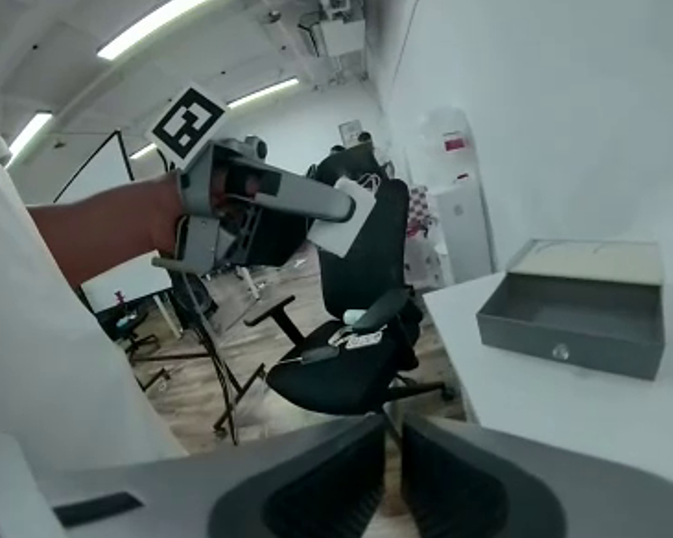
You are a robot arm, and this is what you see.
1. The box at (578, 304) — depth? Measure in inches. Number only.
12.6
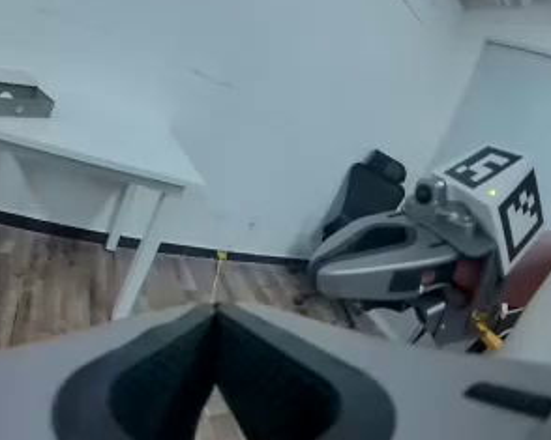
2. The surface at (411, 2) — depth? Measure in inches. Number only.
64.3
